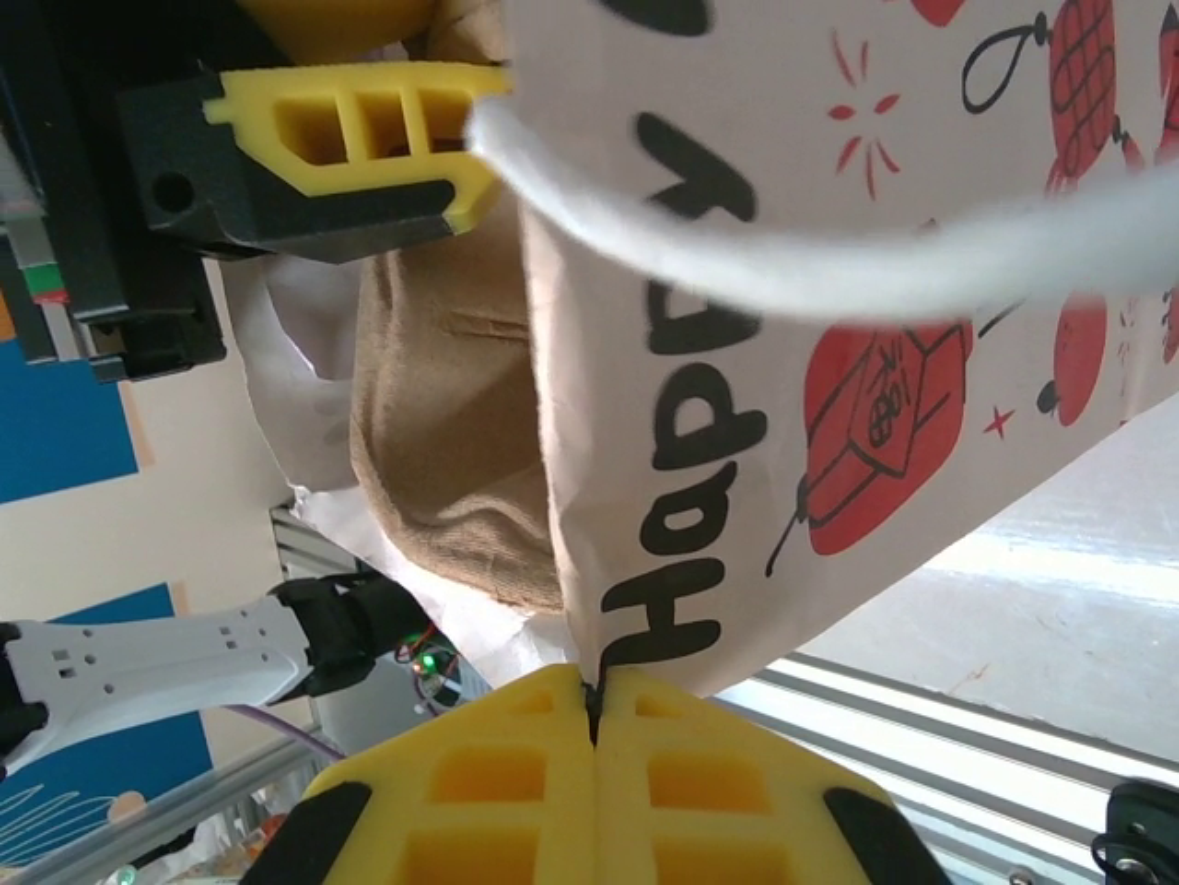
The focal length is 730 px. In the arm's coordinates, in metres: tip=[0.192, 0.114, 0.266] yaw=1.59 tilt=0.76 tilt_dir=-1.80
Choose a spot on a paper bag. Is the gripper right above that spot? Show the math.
Paper bag: pixel (756, 471)
Going straight down, the gripper lands at: (667, 654)
Error right in the image: about 0.006 m
Error up in the image: about 0.027 m
Image right, in the arm's axes = (cos(yaw), sin(yaw)) = (cos(1.59), sin(1.59)) = (-0.019, 1.000)
Image up, in the arm's axes = (-sin(yaw), cos(yaw)) = (-1.000, -0.019)
Move = error right * image right + error up * image up = 0.006 * (-0.019, 1.000) + 0.027 * (-1.000, -0.019) = (-0.027, 0.005) m
Target = tip + move = (0.192, 0.114) + (-0.027, 0.005) = (0.165, 0.119) m
Length of the move = sqrt((-0.027)^2 + 0.005^2) = 0.027 m
Lined up (within 0.02 m)? 0.027 >= 0.02, so no
